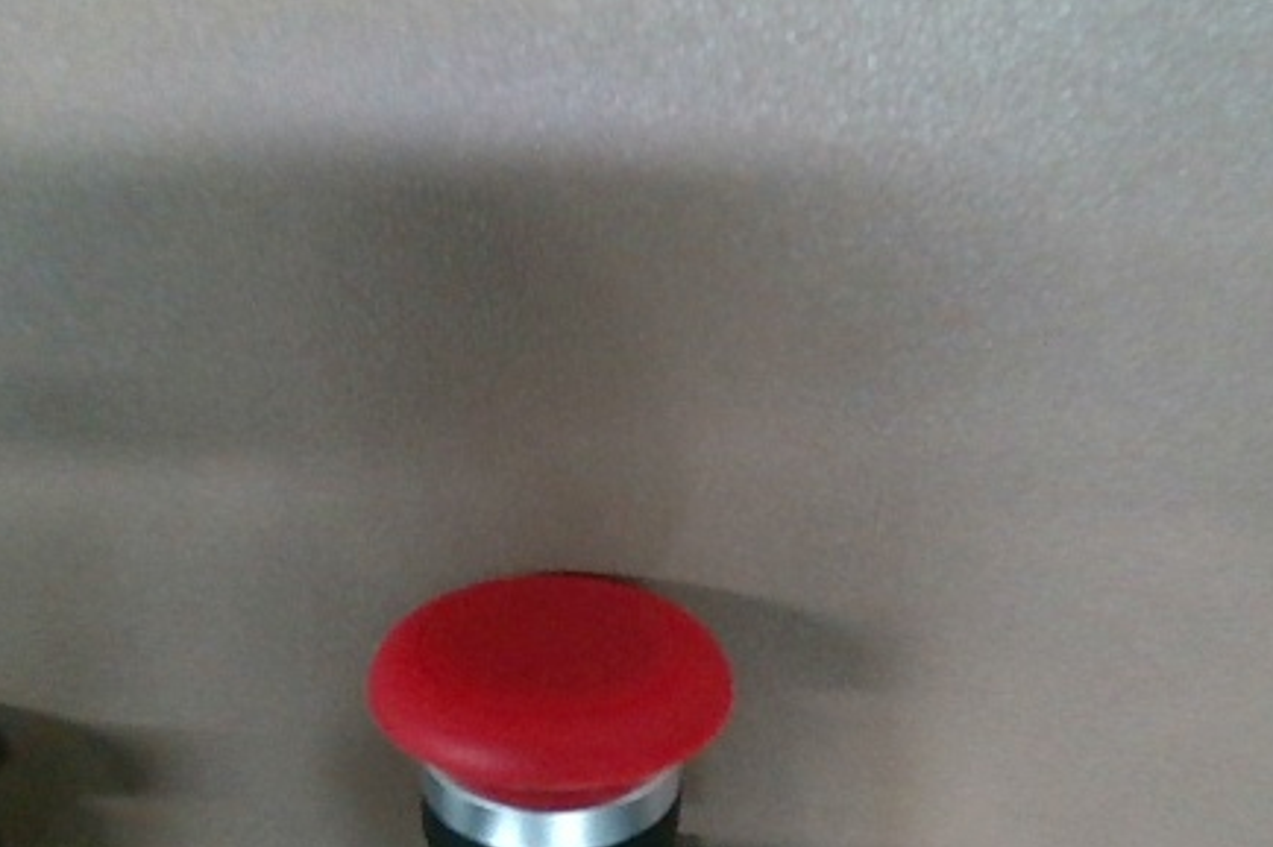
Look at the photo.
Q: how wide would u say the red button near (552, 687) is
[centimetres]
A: Around 3.8 centimetres.
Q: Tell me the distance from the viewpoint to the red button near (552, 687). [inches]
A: Around 4.7 inches.
